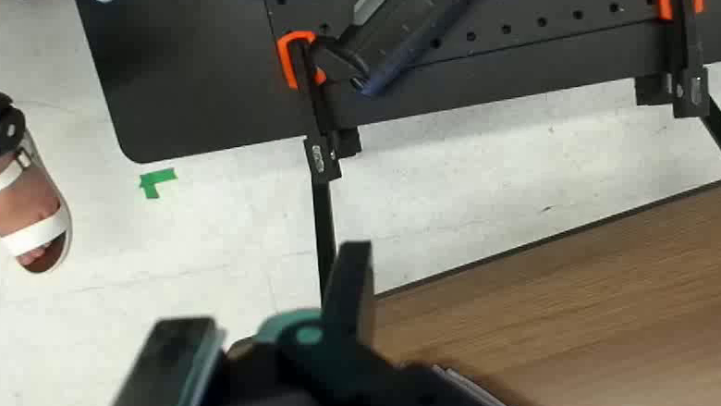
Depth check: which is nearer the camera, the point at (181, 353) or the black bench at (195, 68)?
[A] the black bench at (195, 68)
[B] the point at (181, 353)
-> B
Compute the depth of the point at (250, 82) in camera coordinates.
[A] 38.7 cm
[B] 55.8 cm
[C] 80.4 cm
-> B
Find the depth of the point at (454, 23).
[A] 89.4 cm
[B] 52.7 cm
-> B
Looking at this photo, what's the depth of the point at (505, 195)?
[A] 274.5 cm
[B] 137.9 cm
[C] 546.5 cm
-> B
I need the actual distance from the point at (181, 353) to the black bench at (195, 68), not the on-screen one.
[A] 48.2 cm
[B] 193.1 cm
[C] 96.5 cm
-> A
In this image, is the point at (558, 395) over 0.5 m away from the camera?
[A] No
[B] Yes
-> B
